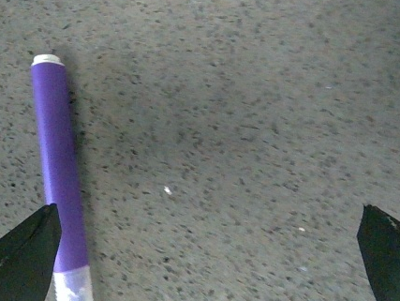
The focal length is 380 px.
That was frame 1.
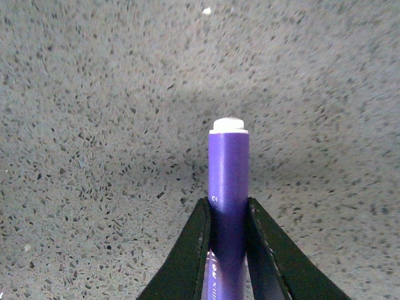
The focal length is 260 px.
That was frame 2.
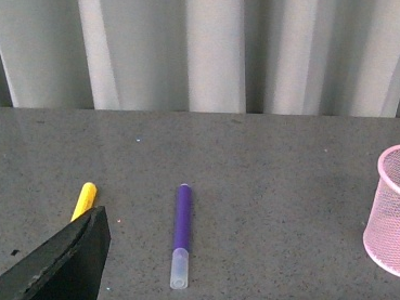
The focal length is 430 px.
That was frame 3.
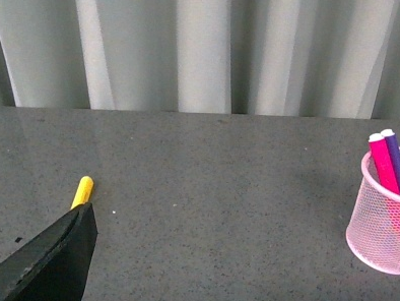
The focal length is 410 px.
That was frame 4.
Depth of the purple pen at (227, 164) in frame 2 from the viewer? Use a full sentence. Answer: The range from the camera to the purple pen at (227, 164) in frame 2 is 8.9 cm.
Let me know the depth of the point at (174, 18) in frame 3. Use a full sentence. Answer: The point at (174, 18) in frame 3 appears at a camera distance of 61.9 cm.
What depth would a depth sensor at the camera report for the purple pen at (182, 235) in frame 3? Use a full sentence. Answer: The depth of the purple pen at (182, 235) in frame 3 is 43.3 cm.
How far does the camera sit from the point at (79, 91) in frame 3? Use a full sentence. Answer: The camera's distance to the point at (79, 91) in frame 3 comes out to 71.1 cm.
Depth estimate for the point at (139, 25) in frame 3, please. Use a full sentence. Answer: The picture puts the point at (139, 25) in frame 3 at a depth of 61.1 cm.
